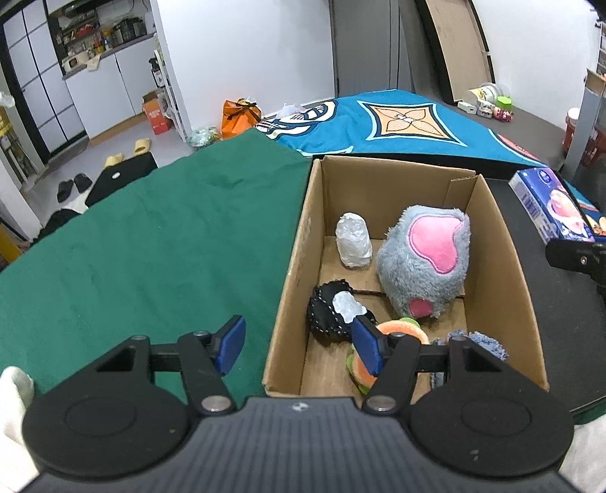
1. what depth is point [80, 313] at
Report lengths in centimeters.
27.3 centimeters
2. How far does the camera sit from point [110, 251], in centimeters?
33.7 centimeters
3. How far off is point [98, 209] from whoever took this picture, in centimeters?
40.7 centimeters
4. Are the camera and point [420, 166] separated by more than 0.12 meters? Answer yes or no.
yes
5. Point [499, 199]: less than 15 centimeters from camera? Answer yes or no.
no
